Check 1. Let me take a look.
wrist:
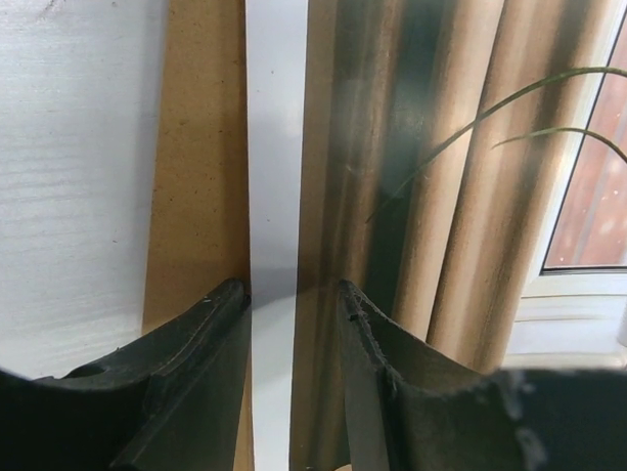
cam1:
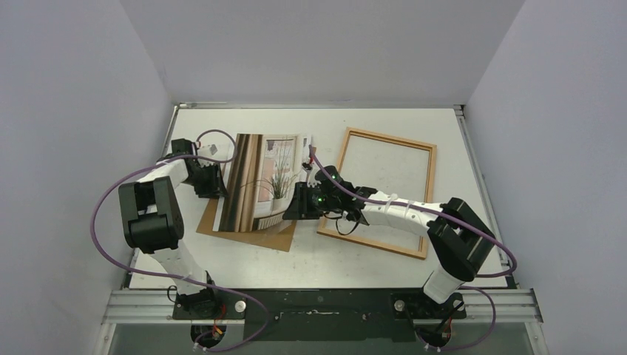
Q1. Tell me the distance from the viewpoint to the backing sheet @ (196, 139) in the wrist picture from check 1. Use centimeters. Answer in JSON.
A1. {"result_cm": 12.2}

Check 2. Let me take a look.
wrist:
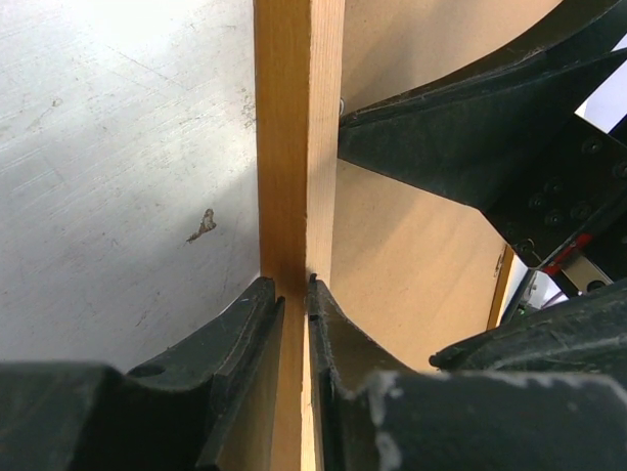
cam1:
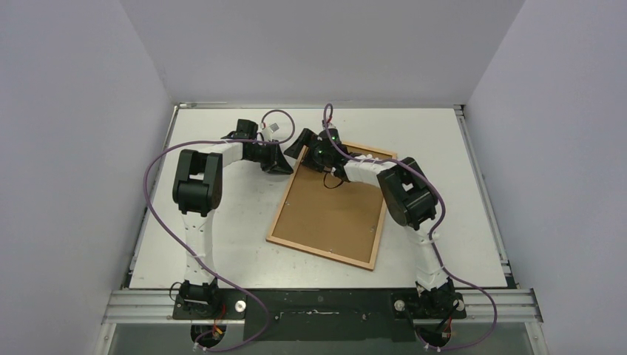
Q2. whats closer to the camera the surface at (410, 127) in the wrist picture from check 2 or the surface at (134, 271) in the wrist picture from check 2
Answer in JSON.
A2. {"result": "surface at (134, 271) in the wrist picture from check 2"}

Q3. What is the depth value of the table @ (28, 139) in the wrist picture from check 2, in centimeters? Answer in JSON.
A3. {"result_cm": 8.5}

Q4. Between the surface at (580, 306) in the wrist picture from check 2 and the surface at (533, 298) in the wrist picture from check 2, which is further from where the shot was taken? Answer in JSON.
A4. {"result": "surface at (533, 298) in the wrist picture from check 2"}

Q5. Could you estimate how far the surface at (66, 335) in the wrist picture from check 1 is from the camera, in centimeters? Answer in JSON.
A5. {"result_cm": 14.0}

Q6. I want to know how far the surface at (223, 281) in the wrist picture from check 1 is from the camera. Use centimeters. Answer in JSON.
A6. {"result_cm": 13.7}

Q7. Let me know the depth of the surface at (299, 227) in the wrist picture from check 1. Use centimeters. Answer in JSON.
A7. {"result_cm": 14.1}

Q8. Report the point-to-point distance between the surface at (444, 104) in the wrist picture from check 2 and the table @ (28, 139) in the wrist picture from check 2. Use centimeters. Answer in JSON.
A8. {"result_cm": 11.6}

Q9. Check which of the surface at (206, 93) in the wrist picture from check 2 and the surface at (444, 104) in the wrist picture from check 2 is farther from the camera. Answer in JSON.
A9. {"result": "surface at (444, 104) in the wrist picture from check 2"}

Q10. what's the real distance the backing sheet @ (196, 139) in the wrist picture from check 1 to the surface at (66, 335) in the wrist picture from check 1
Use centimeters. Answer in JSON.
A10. {"result_cm": 7.7}

